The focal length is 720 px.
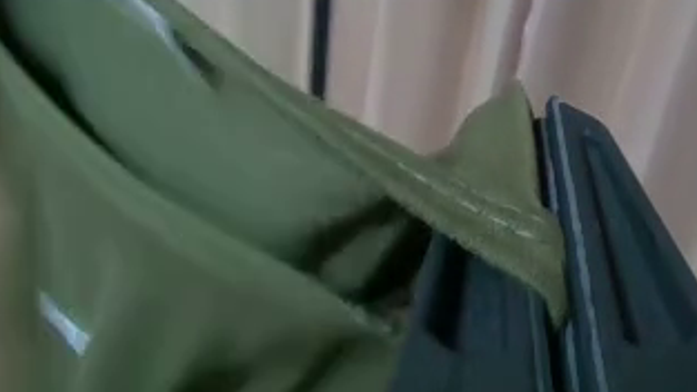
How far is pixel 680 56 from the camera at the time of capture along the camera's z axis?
0.742 m

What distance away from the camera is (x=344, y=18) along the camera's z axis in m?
1.071

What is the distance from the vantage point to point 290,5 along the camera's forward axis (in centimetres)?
113.2

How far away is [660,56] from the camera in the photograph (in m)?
0.758

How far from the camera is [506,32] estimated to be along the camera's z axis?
88.4 cm

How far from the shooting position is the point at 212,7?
127.0 centimetres

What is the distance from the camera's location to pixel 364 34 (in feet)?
3.474

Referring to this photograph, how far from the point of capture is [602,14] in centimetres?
79.2

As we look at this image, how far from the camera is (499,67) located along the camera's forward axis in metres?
0.918
